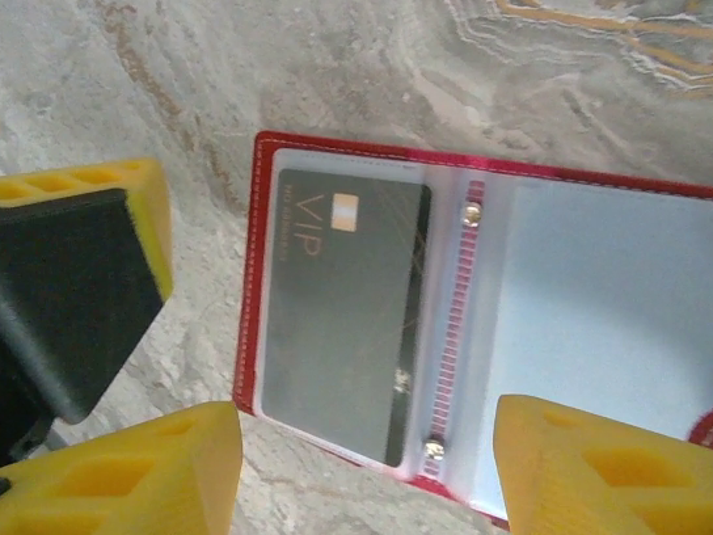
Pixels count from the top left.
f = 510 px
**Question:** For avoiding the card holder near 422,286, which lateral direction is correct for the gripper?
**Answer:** left

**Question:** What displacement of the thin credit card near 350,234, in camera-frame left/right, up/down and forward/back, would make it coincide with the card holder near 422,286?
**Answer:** right: 21 mm / down: 15 mm / back: 8 mm

